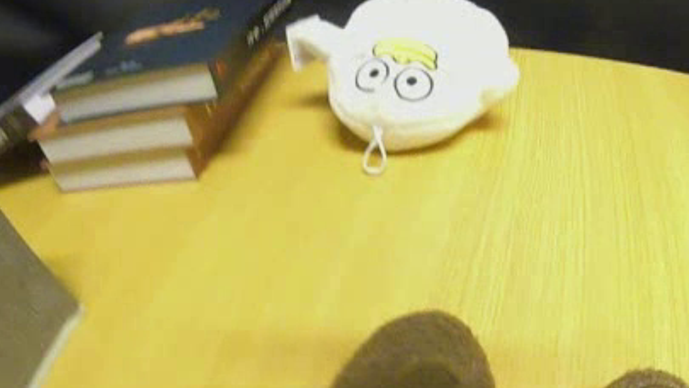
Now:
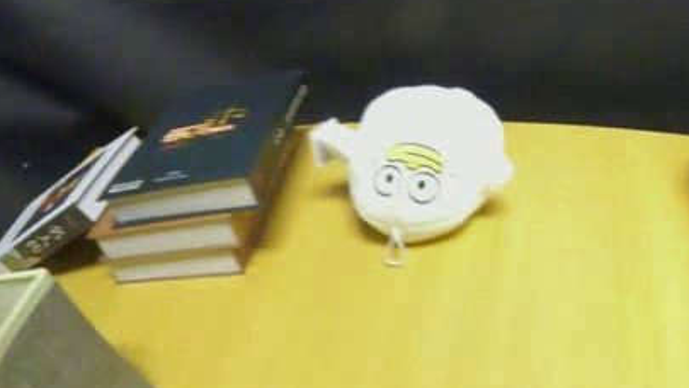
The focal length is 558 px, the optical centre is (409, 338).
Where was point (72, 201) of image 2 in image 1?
[20, 103]
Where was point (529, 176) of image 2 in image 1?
[534, 93]
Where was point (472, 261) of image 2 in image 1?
[464, 175]
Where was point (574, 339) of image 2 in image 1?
[587, 265]
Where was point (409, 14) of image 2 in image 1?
out of view
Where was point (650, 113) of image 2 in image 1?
[668, 54]
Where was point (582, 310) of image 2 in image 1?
[596, 234]
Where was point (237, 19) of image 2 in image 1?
out of view
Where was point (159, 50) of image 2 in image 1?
out of view
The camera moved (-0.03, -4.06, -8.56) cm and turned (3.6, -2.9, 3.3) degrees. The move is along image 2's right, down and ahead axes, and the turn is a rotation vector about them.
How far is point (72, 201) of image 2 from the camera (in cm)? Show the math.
In image 1: (20, 103)
Lens distortion: too large to triangulate
Depth: about 49.2 cm
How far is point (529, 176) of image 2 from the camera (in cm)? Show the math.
In image 1: (534, 93)
Lens distortion: too large to triangulate
Depth: about 58.7 cm
